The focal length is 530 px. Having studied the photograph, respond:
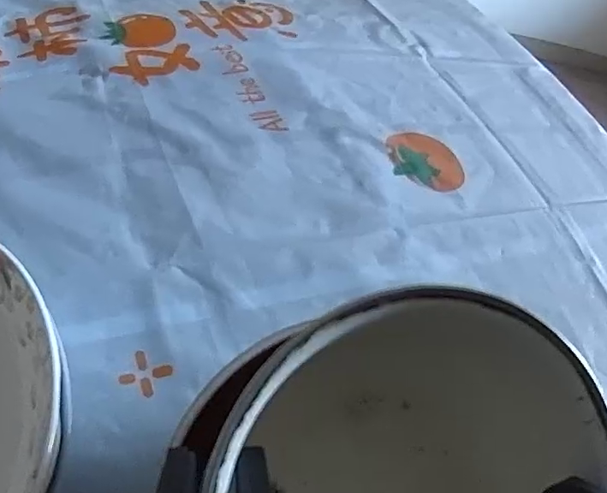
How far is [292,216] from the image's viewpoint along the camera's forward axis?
26.5cm

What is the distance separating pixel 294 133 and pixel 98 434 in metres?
0.205

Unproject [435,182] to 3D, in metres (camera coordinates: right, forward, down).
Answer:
(0.080, 0.311, -0.040)

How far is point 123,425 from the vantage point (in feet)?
0.587

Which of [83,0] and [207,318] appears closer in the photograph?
[207,318]

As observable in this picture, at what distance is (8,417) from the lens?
14.6 centimetres

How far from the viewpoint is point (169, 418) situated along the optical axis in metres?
0.185

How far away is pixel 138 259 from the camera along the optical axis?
22.8 cm

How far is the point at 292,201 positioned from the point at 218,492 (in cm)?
19.2

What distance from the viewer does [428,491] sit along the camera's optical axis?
0.464 ft

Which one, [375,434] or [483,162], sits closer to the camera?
[375,434]

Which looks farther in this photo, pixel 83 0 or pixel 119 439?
pixel 83 0

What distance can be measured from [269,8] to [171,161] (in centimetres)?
22.0

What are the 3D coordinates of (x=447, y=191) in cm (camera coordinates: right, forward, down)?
(8.7, 30.9, -3.5)

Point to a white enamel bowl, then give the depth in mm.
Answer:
(424, 458), 144 mm

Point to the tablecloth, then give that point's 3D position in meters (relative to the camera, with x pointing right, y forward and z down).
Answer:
(227,158), at (-0.040, 0.282, -0.048)

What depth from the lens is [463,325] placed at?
133 mm

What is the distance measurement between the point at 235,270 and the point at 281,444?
4.44 inches

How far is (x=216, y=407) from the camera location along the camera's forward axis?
12.9 centimetres
